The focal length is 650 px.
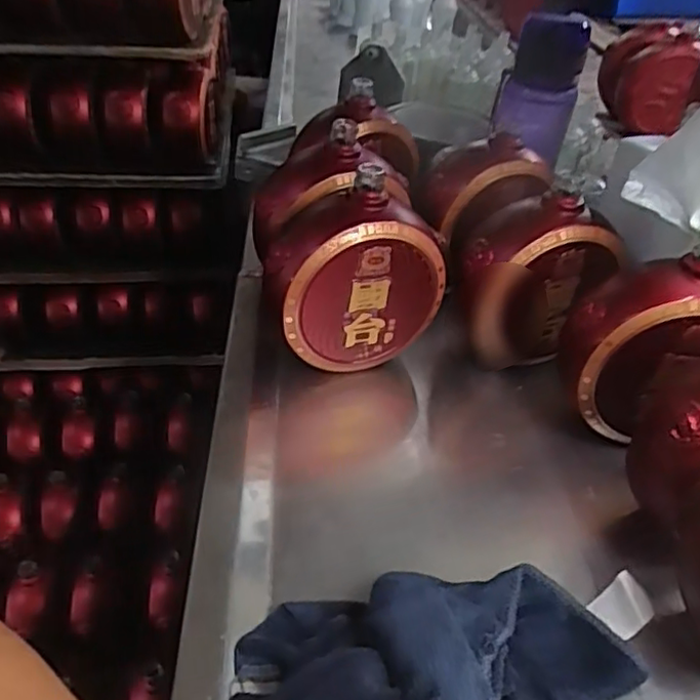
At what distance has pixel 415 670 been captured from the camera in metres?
0.271

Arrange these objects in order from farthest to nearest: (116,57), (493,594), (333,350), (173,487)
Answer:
(173,487) → (116,57) → (333,350) → (493,594)

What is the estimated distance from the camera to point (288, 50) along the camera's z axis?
4.704 ft

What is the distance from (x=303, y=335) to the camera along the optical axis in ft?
1.590

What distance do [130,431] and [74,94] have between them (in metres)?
0.540

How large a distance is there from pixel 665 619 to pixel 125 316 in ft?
3.199

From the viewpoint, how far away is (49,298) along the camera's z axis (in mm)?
1095

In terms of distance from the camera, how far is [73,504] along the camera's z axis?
966 millimetres

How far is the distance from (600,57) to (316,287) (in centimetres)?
82.0

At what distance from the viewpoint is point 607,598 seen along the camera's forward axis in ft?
1.221

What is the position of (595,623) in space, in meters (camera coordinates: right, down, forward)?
(0.134, 0.149, 0.355)

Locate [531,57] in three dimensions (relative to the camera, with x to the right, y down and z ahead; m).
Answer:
(0.179, -0.289, 0.651)

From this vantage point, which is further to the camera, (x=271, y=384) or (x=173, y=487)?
(x=173, y=487)

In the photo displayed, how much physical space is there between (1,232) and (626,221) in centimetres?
90.5

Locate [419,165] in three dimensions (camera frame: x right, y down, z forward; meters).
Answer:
(0.079, -0.210, 0.744)

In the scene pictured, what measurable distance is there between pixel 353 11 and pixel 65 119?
887mm

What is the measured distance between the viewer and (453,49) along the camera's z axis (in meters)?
1.026

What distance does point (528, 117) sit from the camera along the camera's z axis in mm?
654

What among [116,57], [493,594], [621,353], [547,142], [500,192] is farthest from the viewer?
[116,57]

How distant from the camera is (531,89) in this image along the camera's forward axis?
0.648 meters

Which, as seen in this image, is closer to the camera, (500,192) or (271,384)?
(271,384)

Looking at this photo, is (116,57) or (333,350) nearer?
(333,350)
